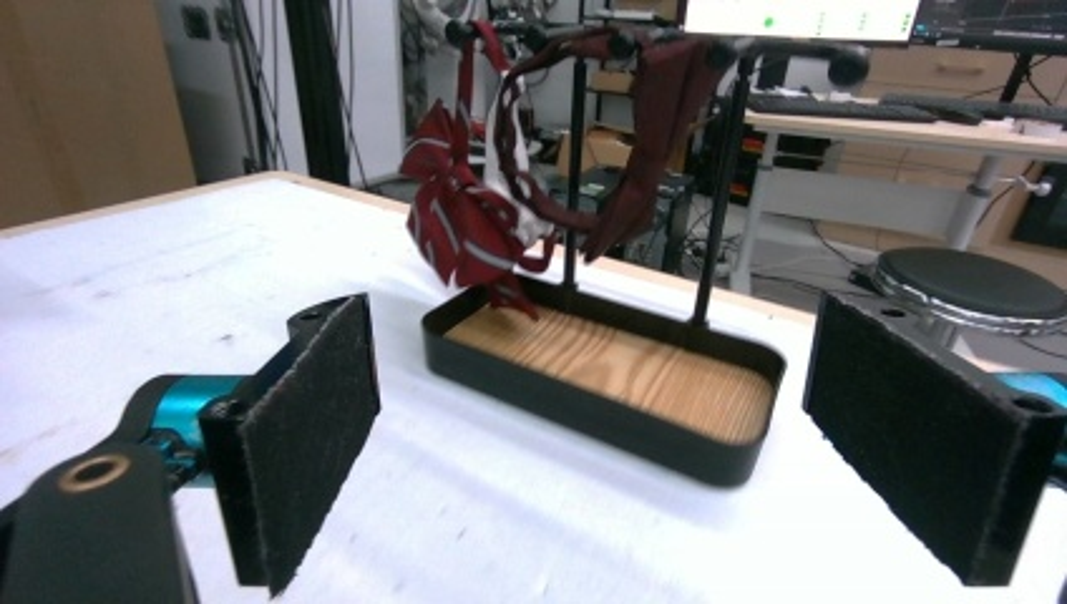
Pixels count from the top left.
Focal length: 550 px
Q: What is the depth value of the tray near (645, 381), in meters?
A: 0.318 m, roughly.
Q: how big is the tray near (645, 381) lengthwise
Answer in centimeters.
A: Looks like 20.2 cm.
